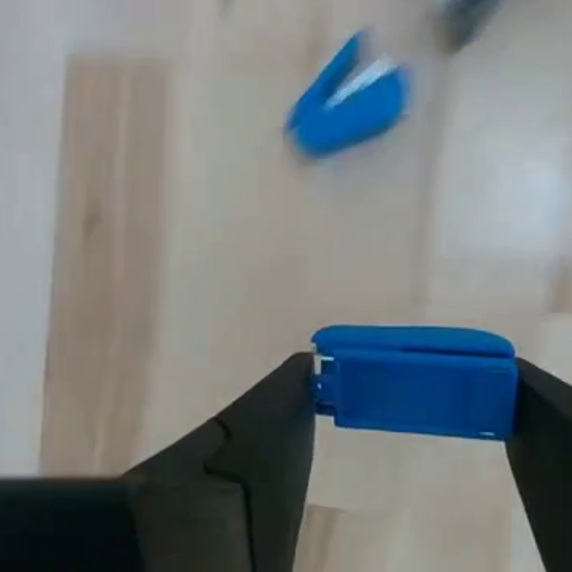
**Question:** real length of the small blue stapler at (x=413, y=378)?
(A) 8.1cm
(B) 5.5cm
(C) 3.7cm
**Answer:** (C) 3.7cm

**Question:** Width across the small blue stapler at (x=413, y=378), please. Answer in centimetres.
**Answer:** 1.9cm

